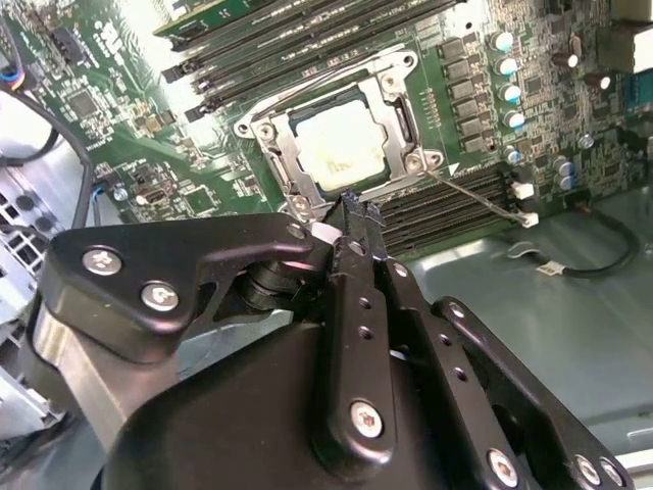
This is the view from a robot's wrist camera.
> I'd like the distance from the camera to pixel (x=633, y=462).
13.3 cm
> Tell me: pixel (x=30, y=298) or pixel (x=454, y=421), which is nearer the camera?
Pixel (x=454, y=421)
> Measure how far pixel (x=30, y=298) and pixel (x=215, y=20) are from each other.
15.3 cm
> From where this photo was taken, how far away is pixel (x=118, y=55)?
20.3 cm
